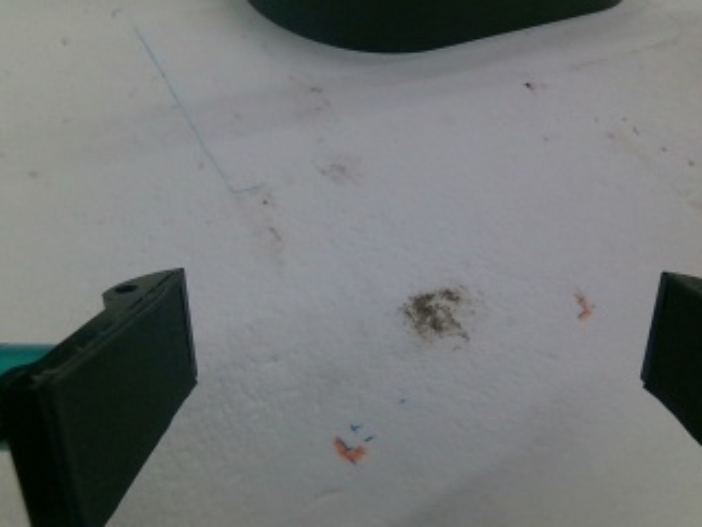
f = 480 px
Q: Give me the range from the camera to pixel x=365, y=431.
A: 140 millimetres.
Q: Say the depth of pixel x=527, y=383.
A: 153 millimetres.
Q: What's the distance between pixel x=73, y=319 and pixel x=446, y=468?
A: 122 millimetres.
Q: Depth check: is pixel x=446, y=468 in front of pixel x=244, y=277 from the camera's point of view? Answer yes or no.
A: Yes.
Q: Looking at this photo, what's the depth of pixel x=564, y=409?
A: 149 millimetres.
